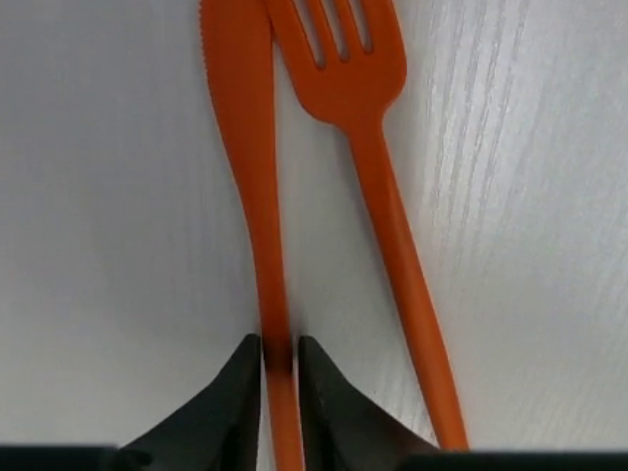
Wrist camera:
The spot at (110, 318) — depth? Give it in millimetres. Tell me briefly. From the viewpoint of this photo, the spot at (110, 318) is 151 mm away.
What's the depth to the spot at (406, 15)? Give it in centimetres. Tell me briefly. The estimated depth of the spot at (406, 15) from the camera is 11.3 cm.
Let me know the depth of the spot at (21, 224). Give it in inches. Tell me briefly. The camera is separated from the spot at (21, 224) by 5.6 in.
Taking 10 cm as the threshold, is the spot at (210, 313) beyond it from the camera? Yes
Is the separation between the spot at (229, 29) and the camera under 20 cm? Yes
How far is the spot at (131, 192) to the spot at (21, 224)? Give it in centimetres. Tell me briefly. The spot at (131, 192) and the spot at (21, 224) are 3.2 cm apart.
